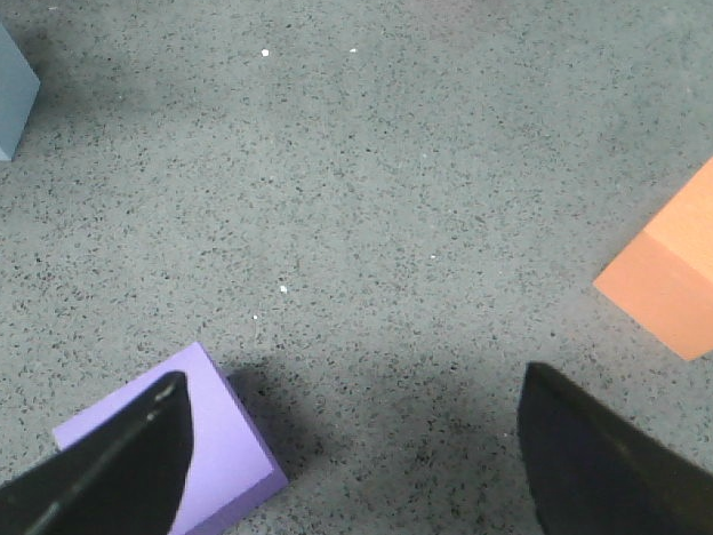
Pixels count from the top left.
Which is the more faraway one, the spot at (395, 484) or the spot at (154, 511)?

the spot at (395, 484)

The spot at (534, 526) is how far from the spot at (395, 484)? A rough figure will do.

64 millimetres

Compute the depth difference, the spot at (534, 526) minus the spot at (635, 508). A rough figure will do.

185 millimetres

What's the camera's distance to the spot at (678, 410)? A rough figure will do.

281 millimetres

